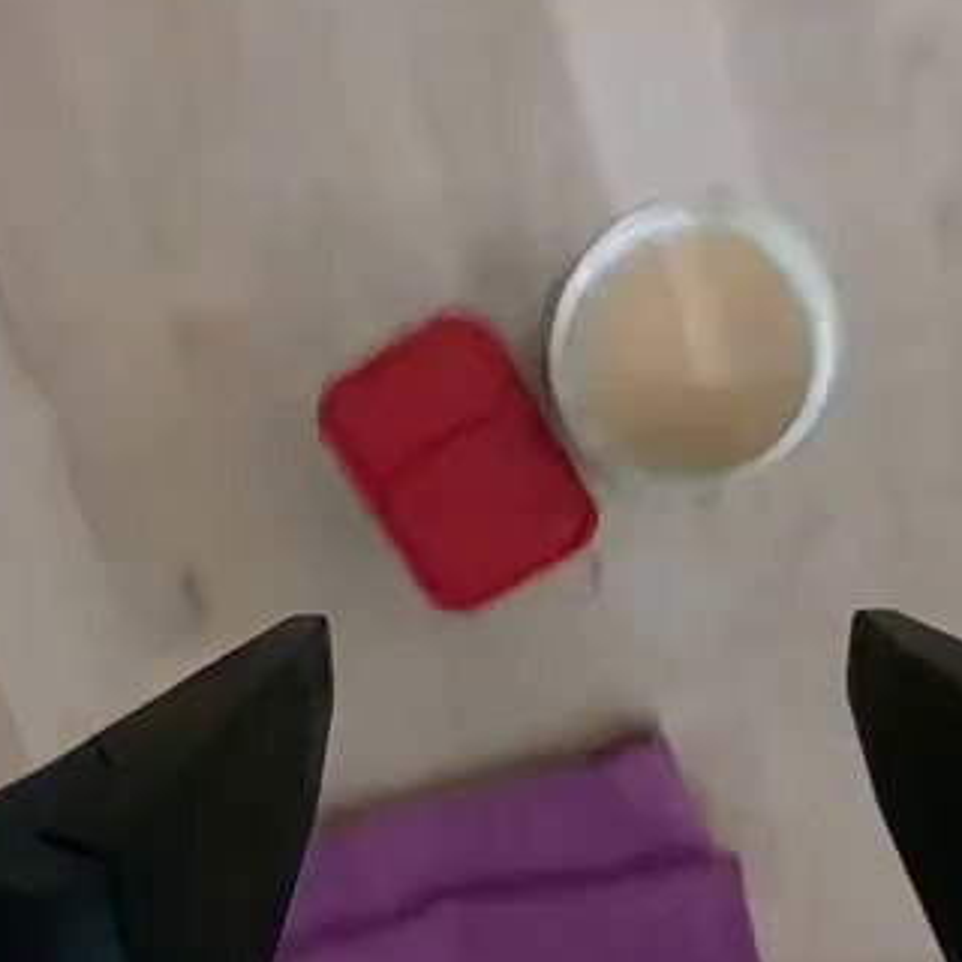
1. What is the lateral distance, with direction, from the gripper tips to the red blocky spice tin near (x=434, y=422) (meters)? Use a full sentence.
Centering the tool tip on the red blocky spice tin near (x=434, y=422) calls for a sideways translation of 0.024 m left.
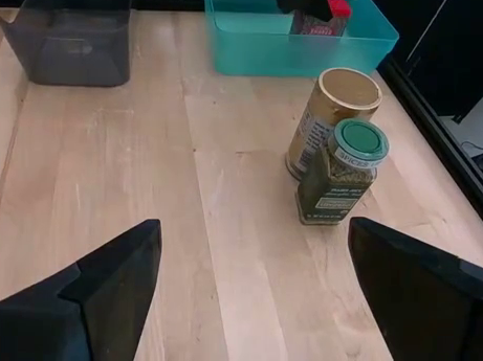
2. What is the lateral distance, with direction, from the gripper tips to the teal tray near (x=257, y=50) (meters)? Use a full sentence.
Centering the tool tip on the teal tray near (x=257, y=50) calls for a sideways translation of 0.037 m right.
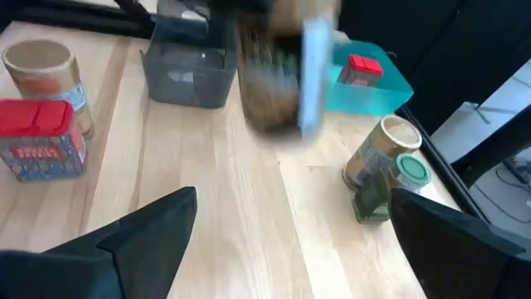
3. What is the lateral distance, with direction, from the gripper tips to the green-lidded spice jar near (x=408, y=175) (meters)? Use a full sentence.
Centering the tool tip on the green-lidded spice jar near (x=408, y=175) calls for a sideways translation of 0.149 m right.
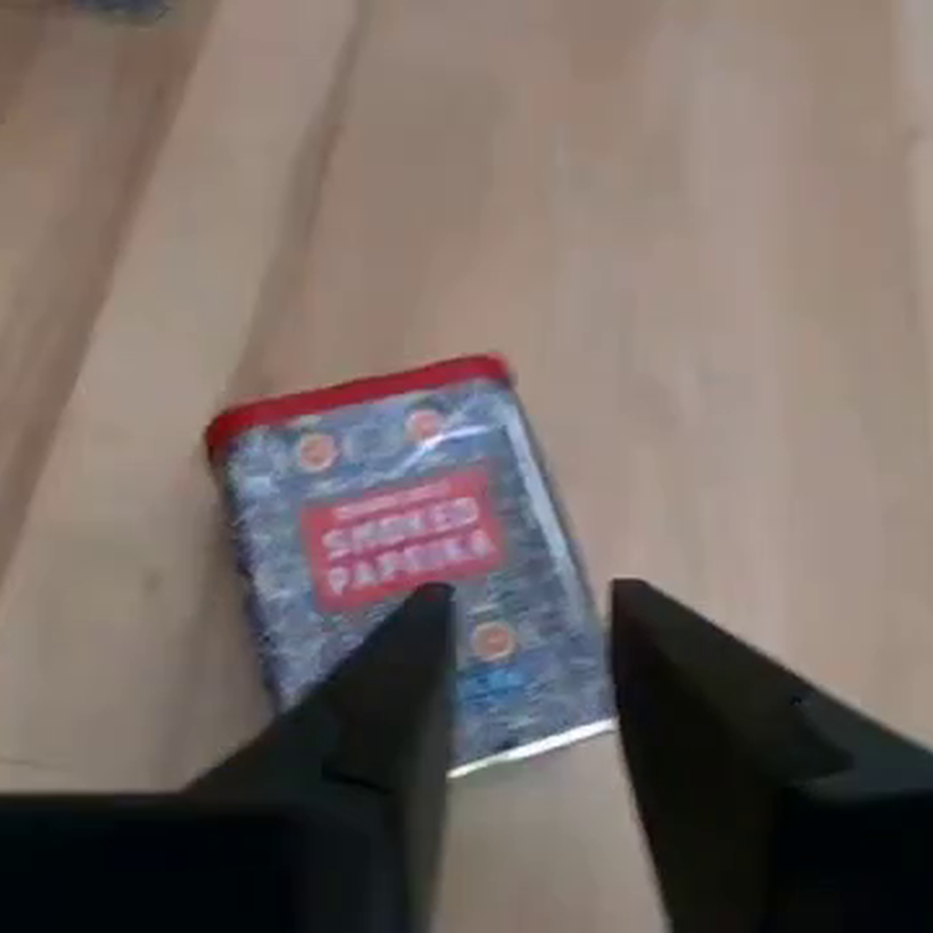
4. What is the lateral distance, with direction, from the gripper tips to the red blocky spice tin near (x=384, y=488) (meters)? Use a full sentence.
Centering the tool tip on the red blocky spice tin near (x=384, y=488) calls for a sideways translation of 0.023 m left.
